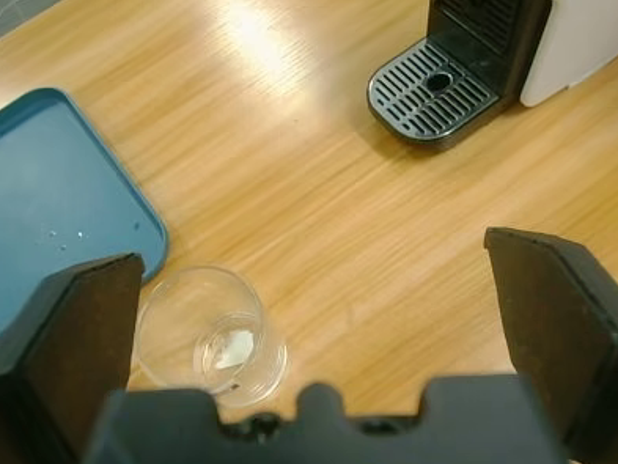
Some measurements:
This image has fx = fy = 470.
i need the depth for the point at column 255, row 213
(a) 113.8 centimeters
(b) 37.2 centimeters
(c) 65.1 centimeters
(b) 37.2 centimeters
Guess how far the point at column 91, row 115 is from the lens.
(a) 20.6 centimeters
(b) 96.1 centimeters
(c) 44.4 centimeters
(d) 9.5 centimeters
(c) 44.4 centimeters
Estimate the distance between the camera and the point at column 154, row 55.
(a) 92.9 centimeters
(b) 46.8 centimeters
(b) 46.8 centimeters
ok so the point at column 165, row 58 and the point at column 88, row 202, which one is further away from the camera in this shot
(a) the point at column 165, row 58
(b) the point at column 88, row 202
(a) the point at column 165, row 58
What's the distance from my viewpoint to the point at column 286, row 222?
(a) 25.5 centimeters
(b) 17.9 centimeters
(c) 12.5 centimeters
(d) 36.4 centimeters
(d) 36.4 centimeters
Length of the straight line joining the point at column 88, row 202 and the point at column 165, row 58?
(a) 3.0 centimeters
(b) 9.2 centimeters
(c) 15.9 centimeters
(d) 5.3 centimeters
(c) 15.9 centimeters
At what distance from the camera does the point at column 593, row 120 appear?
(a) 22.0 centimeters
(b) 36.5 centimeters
(b) 36.5 centimeters
